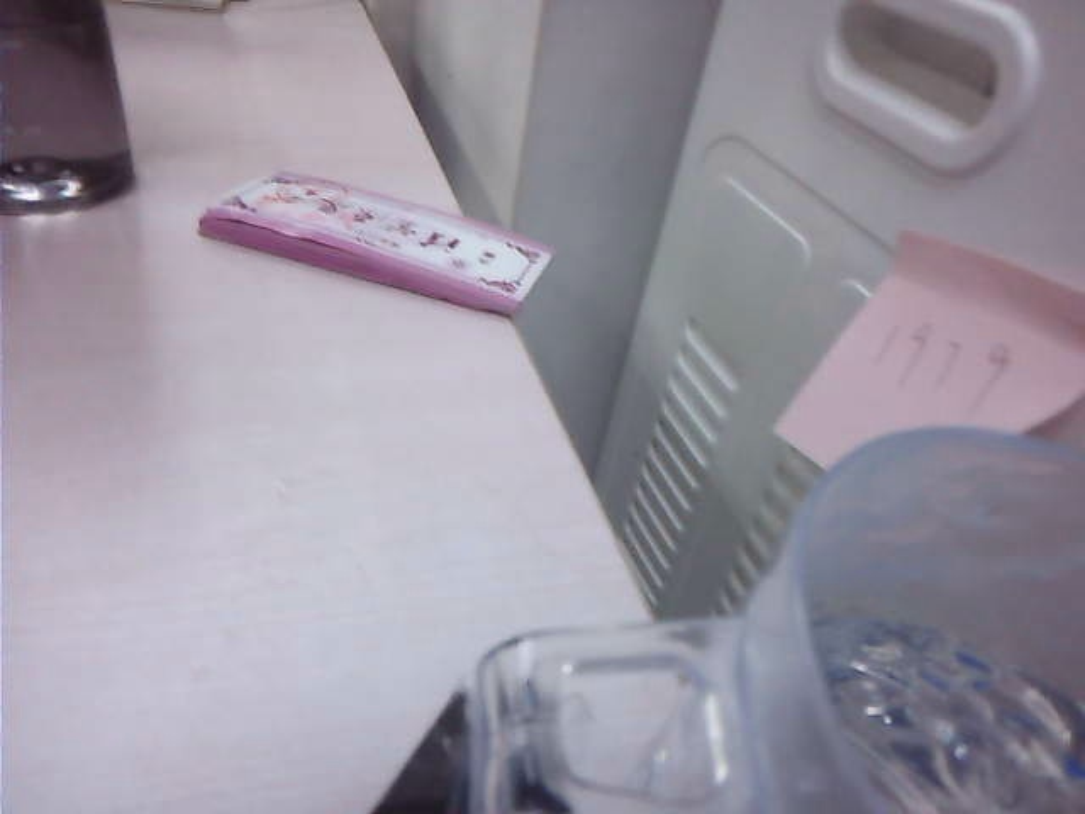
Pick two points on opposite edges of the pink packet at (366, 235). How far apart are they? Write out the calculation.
Physical span ≈ 13.0 cm
Endpoints: (226, 197), (535, 281)
Span in pixels = √((535 - 226)² + (281 - 197)²) = 320 px
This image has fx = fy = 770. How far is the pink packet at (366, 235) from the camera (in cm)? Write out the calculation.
Distance from the camera = focal length · physical span / span in pixels = 770 · 13.0 / 320 = 31.3 cm
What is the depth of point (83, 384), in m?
0.227
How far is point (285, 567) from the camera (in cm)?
18.7
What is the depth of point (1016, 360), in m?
0.203
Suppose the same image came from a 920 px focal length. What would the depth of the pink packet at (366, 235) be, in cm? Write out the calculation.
Distance from the camera = focal length · physical span / span in pixels = 920 · 13.0 / 320 = 37.4 cm
